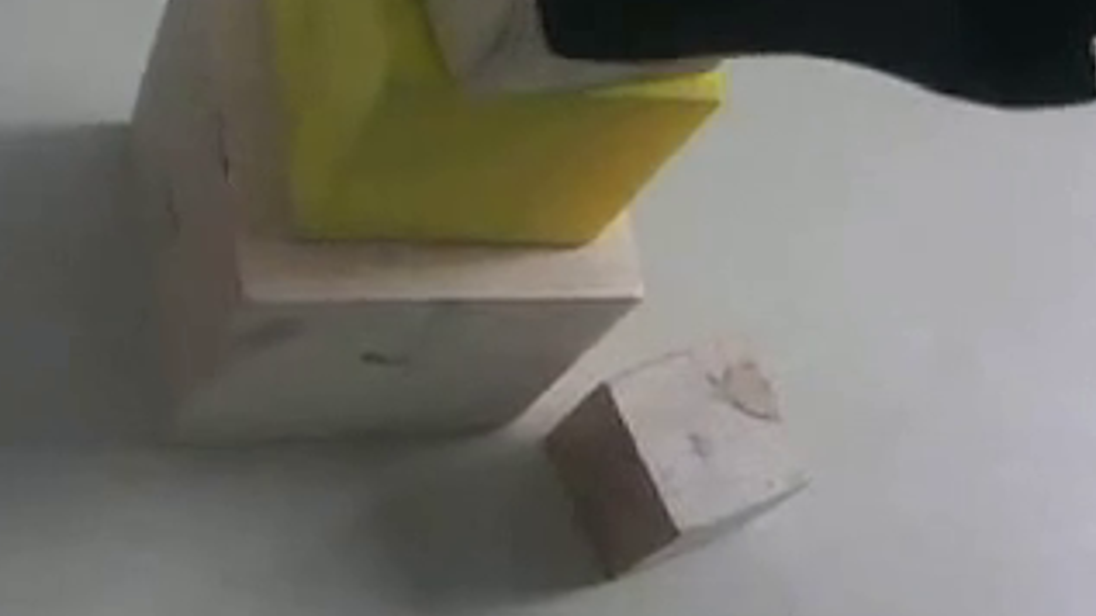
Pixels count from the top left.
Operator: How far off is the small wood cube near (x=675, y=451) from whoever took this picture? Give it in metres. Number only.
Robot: 0.379
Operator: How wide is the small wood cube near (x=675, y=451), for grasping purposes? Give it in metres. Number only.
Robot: 0.053
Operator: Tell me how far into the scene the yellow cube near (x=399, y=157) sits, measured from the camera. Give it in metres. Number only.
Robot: 0.290
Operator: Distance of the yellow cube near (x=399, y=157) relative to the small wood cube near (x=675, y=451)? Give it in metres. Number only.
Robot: 0.115
